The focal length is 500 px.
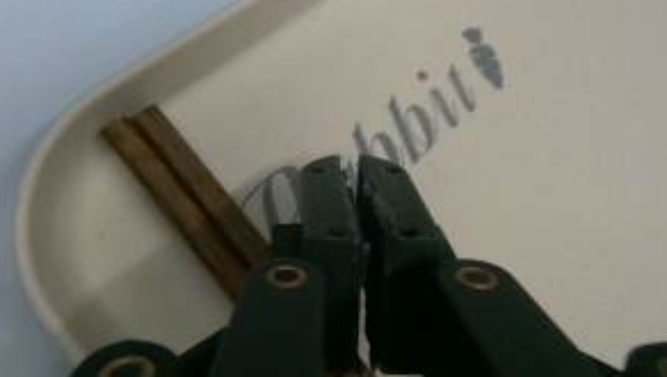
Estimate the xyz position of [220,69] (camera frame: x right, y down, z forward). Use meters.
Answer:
(-0.029, -0.031, 0.126)

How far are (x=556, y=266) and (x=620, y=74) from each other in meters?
0.07

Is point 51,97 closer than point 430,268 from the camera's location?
No

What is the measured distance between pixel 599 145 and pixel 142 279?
0.13m

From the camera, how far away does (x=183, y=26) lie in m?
0.13

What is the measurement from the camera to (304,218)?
80 millimetres

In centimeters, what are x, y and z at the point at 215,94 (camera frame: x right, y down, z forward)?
(-3.0, -2.4, 12.5)

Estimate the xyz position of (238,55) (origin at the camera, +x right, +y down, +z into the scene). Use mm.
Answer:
(-25, -35, 128)

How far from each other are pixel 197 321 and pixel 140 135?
4.4cm

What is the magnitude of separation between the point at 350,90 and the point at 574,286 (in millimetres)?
77

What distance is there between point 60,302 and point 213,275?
0.03 m

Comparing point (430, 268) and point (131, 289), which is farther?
point (131, 289)

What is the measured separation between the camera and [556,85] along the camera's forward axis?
0.494ft

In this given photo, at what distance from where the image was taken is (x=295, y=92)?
0.426ft

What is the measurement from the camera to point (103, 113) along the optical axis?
0.359 feet

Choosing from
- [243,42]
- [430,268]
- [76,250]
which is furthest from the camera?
[243,42]

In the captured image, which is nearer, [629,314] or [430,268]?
[430,268]

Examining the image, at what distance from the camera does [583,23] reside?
16.1cm

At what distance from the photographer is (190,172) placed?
11.2 centimetres

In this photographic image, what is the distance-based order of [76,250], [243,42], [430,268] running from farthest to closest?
[243,42], [76,250], [430,268]

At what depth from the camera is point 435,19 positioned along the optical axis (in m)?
0.15

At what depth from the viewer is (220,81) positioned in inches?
4.95
